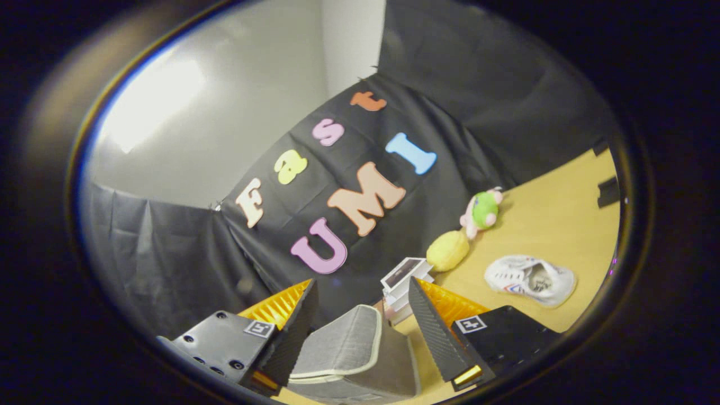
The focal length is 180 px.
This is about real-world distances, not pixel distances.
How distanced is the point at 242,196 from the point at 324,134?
0.71 meters

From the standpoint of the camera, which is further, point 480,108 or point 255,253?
point 255,253

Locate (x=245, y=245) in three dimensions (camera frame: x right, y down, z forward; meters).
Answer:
(-0.746, 0.262, 0.985)

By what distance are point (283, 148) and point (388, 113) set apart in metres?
0.71

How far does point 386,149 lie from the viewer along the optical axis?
0.98 metres

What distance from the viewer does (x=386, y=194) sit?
0.95m

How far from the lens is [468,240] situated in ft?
1.90

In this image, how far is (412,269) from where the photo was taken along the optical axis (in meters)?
0.53

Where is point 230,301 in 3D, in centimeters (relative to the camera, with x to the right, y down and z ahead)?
(-72.9, 58.2, 68.8)

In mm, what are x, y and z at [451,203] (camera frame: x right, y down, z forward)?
(468, -37, 891)

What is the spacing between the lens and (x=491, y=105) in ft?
1.95

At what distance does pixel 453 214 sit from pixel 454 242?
0.41 metres

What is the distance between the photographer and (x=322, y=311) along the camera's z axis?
88.3 cm

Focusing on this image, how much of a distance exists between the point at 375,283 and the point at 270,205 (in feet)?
2.60

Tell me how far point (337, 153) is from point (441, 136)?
1.997ft

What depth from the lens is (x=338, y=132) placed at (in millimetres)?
1016

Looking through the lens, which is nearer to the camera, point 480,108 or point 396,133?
point 480,108

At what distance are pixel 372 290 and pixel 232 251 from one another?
3.020 feet

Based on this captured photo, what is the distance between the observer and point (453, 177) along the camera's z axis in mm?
885

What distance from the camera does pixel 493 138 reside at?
75.1 centimetres
